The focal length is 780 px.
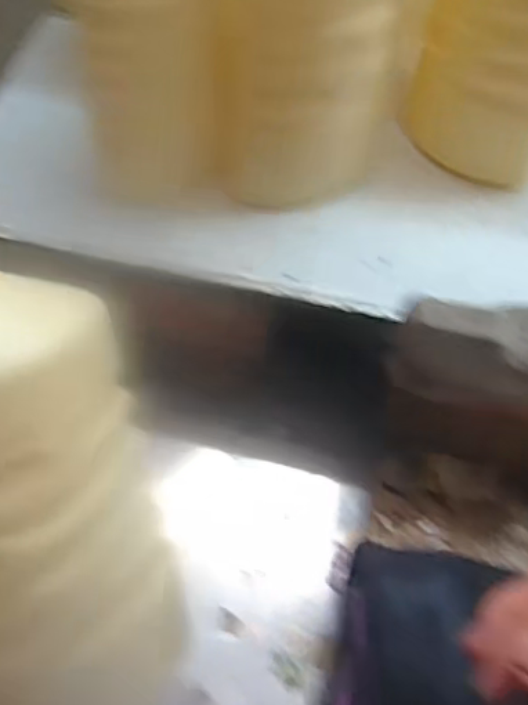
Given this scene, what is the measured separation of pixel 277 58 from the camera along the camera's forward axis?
0.366m

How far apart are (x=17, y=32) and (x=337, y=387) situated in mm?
337

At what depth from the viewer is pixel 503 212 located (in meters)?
0.442

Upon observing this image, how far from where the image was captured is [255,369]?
0.527 metres

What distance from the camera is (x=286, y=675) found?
1.428 feet

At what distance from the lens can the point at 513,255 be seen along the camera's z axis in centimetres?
42.9

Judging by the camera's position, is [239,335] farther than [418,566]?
Yes

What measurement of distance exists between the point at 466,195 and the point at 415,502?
181 millimetres

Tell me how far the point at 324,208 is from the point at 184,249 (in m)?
0.085

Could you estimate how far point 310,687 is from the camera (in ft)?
1.409

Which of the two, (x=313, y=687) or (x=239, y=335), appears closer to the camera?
(x=313, y=687)

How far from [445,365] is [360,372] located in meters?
0.112

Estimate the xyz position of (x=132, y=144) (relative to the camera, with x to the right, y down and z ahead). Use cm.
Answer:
(-7.2, -11.3, 41.1)

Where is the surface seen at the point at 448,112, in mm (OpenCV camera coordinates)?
(98, -130, 422)

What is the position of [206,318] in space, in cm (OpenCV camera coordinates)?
(-4.0, -2.4, 52.6)

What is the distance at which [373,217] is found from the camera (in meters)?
0.444

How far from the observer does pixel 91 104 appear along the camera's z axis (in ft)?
1.307

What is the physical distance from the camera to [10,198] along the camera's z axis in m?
0.441

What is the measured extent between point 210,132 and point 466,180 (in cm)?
15.3

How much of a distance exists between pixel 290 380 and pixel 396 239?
0.432ft
